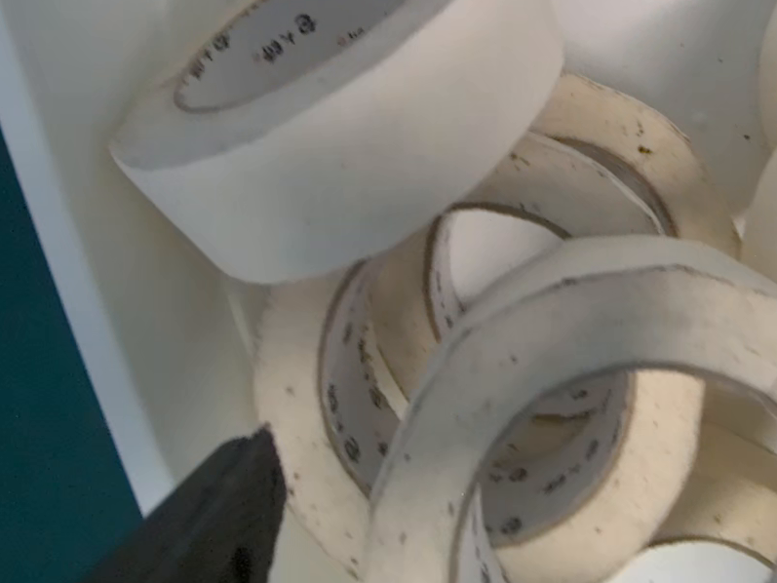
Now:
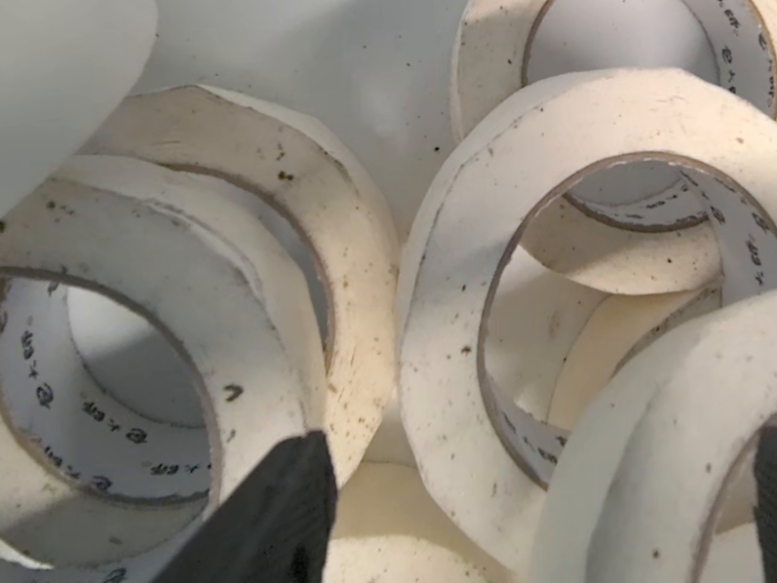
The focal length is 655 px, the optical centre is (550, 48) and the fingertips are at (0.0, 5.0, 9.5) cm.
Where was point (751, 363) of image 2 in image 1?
out of view
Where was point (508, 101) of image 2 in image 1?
out of view
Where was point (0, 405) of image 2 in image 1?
[432, 323]
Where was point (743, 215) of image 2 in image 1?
out of view
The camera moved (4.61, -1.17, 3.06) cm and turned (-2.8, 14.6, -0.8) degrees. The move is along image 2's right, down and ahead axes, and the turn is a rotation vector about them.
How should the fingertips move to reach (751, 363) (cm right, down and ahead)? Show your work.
Same point in image 1: out of view, so can't triangulate
Depth by eye ≈ 12.1 cm
Right of the camera ≈ 3.7 cm
Down from the camera ≈ 5.4 cm
From the fingertips = (right, down, depth) - fingertips = (3.7, 5.4, 12.1) - (0.0, 5.0, 9.5) = (3.7, 0.4, 2.6) cm
Between the fingers? no
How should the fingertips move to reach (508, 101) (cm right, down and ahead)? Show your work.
Same point in image 1: out of view, so can't triangulate
Depth by eye ≈ 16.9 cm
Right of the camera = (x - centre x) × depth / focal length = (508 - 550) × 16.9 / 655 = -1.1 cm
Down from the camera = (y - centre y) × depth / focal length = (101 - 48) × 16.9 / 655 = 1.4 cm
From the fingertips = (right, down, depth) - fingertips = (-1.1, 1.4, 16.9) - (0.0, 5.0, 9.5) = (-1.1, -3.6, 7.4) cm
Between the fingers? no
